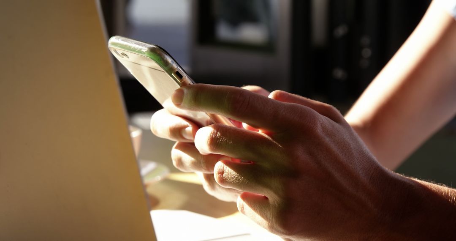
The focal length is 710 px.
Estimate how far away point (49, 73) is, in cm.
47.2
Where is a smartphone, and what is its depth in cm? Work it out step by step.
Location: (158, 73)
Opposite edges: (111, 36), (234, 125)
Span in pixels = √((234 - 111)² + (125 - 36)²) = 152 px
Physical span ≈ 10.5 cm
Depth = focal length · physical span / span in pixels = 710 · 10.5 / 152 = 49.0 cm
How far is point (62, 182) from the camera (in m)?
0.482
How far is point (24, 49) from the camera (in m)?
0.467
